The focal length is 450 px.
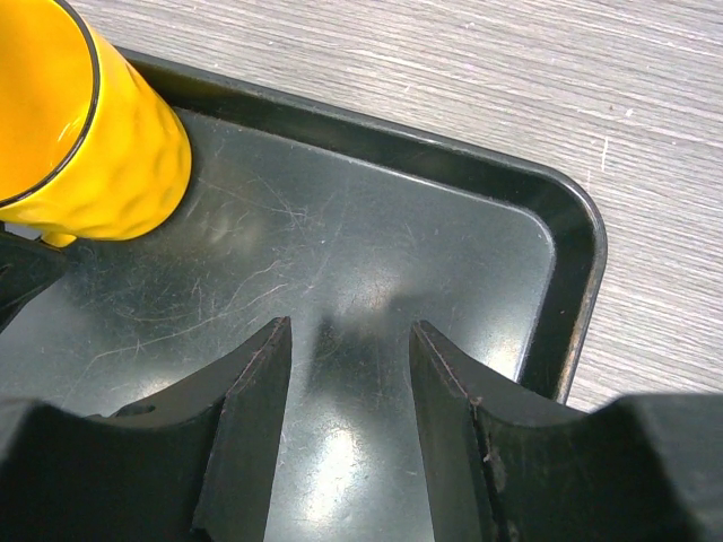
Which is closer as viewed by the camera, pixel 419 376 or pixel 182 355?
pixel 419 376

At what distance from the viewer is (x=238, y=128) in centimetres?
23.8

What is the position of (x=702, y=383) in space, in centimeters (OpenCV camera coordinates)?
(16.4, 5.1, 20.7)

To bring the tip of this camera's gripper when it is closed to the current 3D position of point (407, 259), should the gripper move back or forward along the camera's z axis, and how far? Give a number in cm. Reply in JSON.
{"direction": "forward", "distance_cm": 7.5}

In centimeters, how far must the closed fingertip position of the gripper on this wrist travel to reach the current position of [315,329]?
7.8

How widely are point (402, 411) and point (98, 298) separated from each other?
171mm

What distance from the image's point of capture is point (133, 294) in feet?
0.770

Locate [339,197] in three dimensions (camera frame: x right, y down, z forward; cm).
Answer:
(-0.8, -4.1, 23.0)

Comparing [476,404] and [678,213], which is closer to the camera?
[476,404]

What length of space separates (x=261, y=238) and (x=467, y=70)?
139 mm

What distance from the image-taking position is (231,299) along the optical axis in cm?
23.0

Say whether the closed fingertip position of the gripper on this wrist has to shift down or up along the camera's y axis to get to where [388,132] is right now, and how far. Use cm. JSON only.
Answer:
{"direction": "up", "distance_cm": 8.5}

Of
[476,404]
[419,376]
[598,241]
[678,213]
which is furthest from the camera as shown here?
[678,213]

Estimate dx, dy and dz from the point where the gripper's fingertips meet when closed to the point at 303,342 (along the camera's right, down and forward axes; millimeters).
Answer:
(-24, 16, 75)

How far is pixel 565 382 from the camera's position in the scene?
189mm

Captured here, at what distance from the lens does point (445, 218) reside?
8.82 inches

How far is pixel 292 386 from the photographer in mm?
223

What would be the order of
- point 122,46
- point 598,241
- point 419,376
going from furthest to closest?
point 122,46 > point 598,241 > point 419,376

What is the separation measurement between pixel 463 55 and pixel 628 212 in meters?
0.116

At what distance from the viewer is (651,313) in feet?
0.696

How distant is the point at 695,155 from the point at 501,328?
129 millimetres

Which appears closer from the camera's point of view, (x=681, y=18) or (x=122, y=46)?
(x=681, y=18)

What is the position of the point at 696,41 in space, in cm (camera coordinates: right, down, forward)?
(17.2, -11.9, 22.3)

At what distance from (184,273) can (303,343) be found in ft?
0.241

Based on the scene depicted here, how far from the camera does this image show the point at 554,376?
0.194 m

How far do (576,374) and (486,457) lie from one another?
0.175 meters

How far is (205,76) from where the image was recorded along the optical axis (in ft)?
0.718
